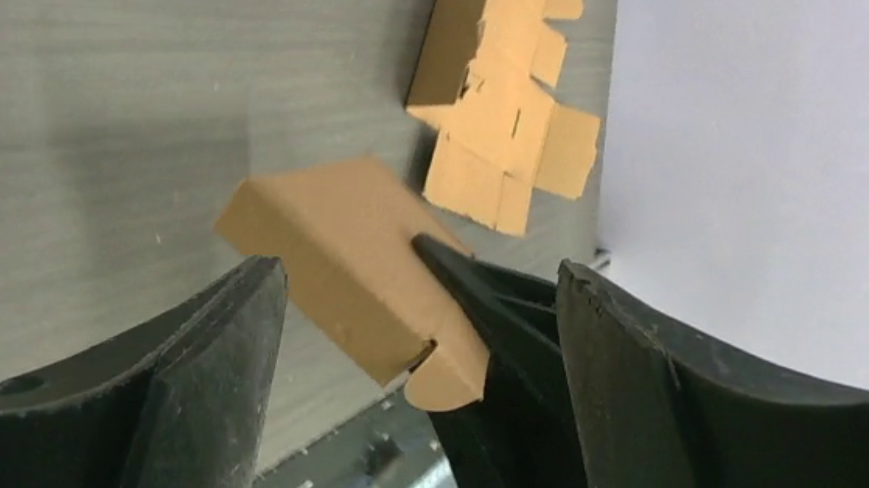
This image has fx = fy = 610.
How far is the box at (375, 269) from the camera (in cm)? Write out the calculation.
Actual span ≈ 10.4 cm
Edges: (276, 174), (484, 373)
Span in pixels = √((484 - 276)² + (373 - 174)²) = 288 px
Distance from the camera = focal length · actual span / span in pixels = 610 · 10.4 / 288 = 22.0 cm
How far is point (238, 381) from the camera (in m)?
0.110
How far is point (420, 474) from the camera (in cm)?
55.6
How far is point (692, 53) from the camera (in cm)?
76.5
